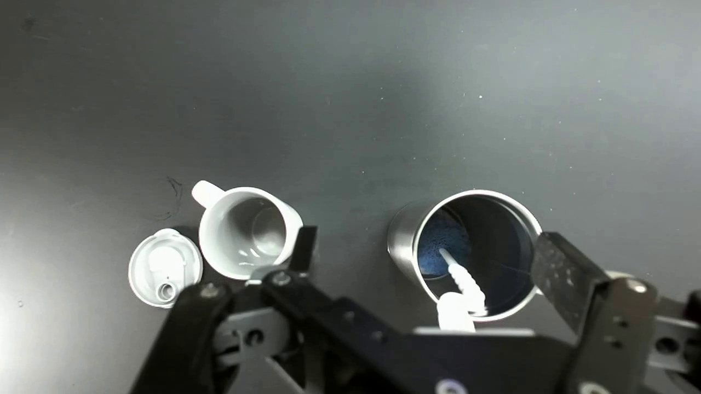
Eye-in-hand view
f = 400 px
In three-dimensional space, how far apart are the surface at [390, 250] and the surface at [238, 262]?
17.2 centimeters
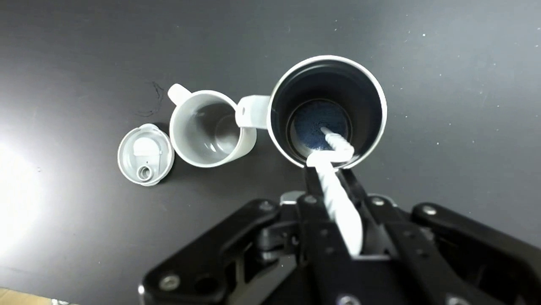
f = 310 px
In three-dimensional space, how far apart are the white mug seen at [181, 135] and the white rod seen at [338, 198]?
26.8 centimeters
